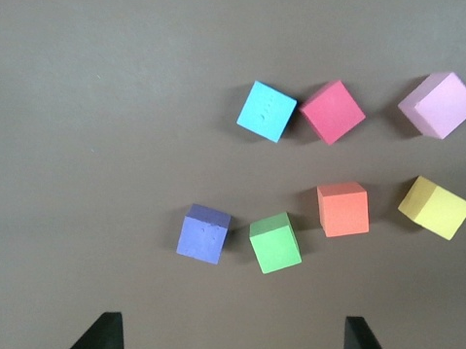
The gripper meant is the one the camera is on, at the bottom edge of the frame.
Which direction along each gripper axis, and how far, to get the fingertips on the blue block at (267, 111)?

Right by 0.021 m, up by 0.139 m and forward by 0.334 m

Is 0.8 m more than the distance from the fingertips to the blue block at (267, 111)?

Yes

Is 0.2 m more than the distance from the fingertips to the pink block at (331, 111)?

No

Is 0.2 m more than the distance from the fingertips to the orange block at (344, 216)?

No

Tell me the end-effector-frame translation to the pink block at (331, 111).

Right by 0.104 m, up by 0.140 m and forward by 0.336 m

